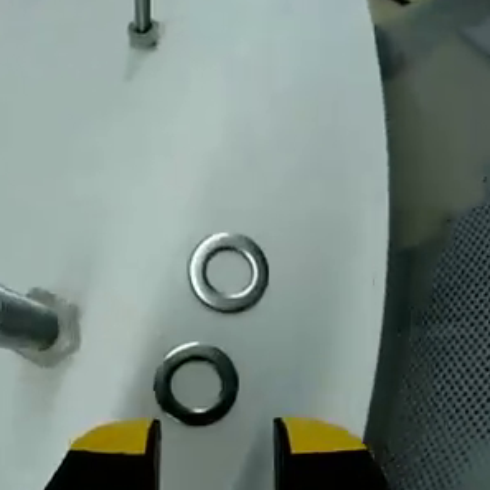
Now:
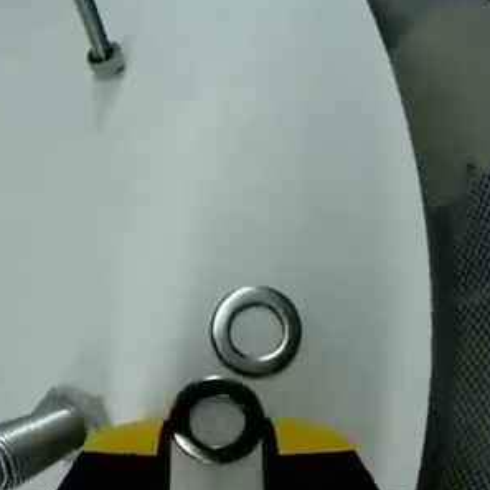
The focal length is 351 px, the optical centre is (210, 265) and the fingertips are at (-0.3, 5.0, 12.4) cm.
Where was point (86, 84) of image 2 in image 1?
[121, 50]
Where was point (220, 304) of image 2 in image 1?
[200, 243]
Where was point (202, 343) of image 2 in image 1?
[179, 274]
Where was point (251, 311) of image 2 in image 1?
[227, 254]
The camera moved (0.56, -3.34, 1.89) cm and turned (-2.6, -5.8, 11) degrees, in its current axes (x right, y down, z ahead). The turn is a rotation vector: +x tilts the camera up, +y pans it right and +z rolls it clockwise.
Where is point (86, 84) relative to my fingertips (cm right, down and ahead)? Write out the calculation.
Match in image 1: (121, 50)
Lens distortion: too large to triangulate
Estimated depth ≈ 17.2 cm
Right of the camera ≈ -7.0 cm
Down from the camera ≈ -10.3 cm
From the fingertips = (right, down, depth) - fingertips = (-7.0, -10.3, 17.2) - (-0.3, 5.0, 12.4) = (-6.7, -15.3, 4.8) cm
Between the fingers? no
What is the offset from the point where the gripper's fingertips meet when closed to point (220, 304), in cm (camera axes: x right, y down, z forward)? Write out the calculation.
Match in image 1: (200, 243)
Lens distortion: small
With the camera's turn undone = (200, 243) rotated by (2.6, 5.8, -11) degrees = (230, 226)
Shift in y = 226 - 304 = -78 px
Pixels from centre = 226 - 265 = -39 px
Depth = (focal length · move down - pixels from centre · move ahead) / shift = (351 · (-3.34) - (-39) · 1.89) / (-78) = (-1172.34 - (-73.71)) / (-78) = -1098.63 / (-78) = 14.1 cm
Right of the camera = (x - centre x) · depth / focal length = (220 - 210) · 14.1 / 351 = 0.4 cm
Down from the camera = (y - centre y) · depth / focal length = (304 - 265) · 14.1 / 351 = 1.6 cm
From the fingertips = (right, down, depth) - fingertips = (0.4, 1.6, 14.1) - (-0.3, 5.0, 12.4) = (0.7, -3.4, 1.7) cm
Between the fingers? no
